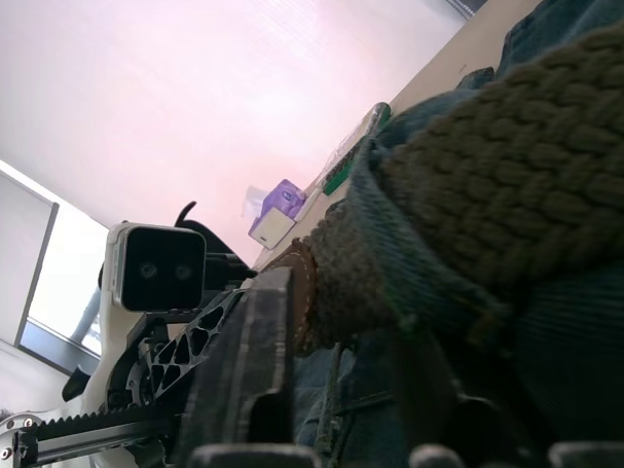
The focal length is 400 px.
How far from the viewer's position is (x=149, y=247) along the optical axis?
19.4 centimetres

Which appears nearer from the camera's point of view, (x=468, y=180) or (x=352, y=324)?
(x=468, y=180)

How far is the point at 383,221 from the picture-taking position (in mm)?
76

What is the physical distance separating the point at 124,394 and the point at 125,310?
0.129 feet

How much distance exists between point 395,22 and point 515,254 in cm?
87.0

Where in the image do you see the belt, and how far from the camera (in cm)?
(517, 166), 6.5 cm

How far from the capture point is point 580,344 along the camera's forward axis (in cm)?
6.9

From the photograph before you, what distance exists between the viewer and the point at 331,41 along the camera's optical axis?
2.906 feet

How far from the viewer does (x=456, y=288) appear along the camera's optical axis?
68 millimetres

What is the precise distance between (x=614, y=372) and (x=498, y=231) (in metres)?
0.034

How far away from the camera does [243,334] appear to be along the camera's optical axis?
0.226 ft

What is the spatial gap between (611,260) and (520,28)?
35.4cm

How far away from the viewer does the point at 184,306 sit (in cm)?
20.1

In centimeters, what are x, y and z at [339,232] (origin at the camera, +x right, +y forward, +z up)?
(0.7, 9.5, 0.0)

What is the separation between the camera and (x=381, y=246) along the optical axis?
7.5cm

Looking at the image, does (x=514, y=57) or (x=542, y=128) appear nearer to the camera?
(x=542, y=128)

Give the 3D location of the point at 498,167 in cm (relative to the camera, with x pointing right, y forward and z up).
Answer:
(3.1, 6.7, 1.1)

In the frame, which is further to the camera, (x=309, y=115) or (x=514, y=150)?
(x=309, y=115)
